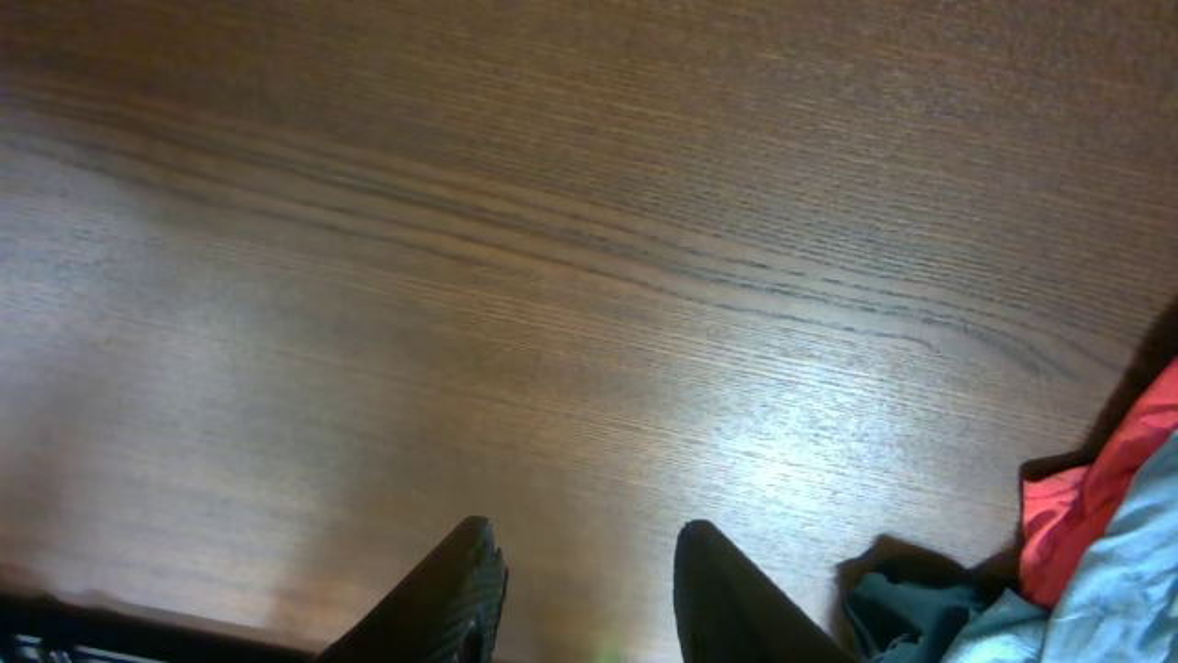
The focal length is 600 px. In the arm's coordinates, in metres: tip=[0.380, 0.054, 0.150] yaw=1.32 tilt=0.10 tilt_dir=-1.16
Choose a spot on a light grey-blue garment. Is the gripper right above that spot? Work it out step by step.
Light grey-blue garment: at (1114, 617)
Going straight down, the gripper lands at: (617, 230)
Error right in the picture ≈ 0.226 m
Error up in the picture ≈ -0.162 m
Picture right, in the arm's axes = (cos(yaw), sin(yaw)) = (cos(1.32), sin(1.32)) = (0.248, 0.969)
Picture up, in the arm's axes = (-sin(yaw), cos(yaw)) = (-0.969, 0.248)
Move = error right × picture right + error up × picture up = 0.226 × (0.248, 0.969) + (-0.162) × (-0.969, 0.248) = (0.213, 0.179) m
Goal = tip + move = (0.380, 0.054) + (0.213, 0.179) = (0.593, 0.233) m
Length of the move = √(0.213² + 0.179²) = 0.278 m
Lined up (within 0.02 m)? 0.278 ≥ 0.02, so no
